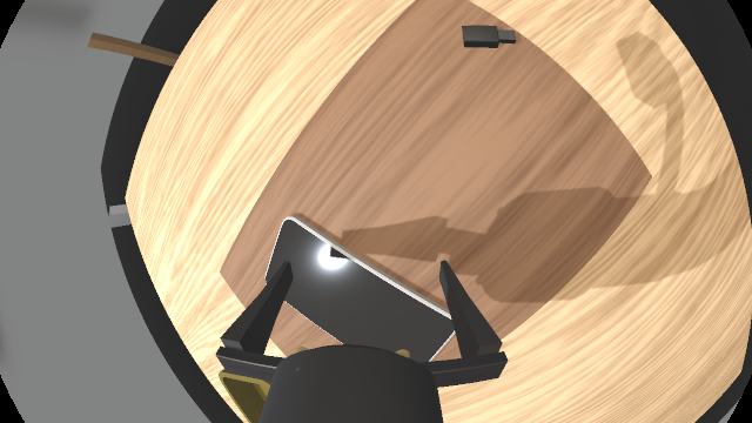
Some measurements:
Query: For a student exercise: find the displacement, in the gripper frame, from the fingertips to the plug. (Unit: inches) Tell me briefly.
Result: 3.1 inches to the right, 5.9 inches up and 1.0 inches forward, relative to the hand.
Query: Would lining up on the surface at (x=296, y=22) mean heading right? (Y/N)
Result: N
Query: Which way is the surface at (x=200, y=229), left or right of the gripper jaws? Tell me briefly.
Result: Left, judging by the image.
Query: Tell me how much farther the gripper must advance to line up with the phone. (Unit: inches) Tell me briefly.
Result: 0.4 inches or so.
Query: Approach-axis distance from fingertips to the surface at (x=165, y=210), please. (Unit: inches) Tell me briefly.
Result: Roughly 5.0 inches.
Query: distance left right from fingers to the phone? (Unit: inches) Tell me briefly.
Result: Just about 0.3 inches to the left.
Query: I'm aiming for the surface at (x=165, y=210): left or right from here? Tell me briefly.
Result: Left, as far as I can tell.
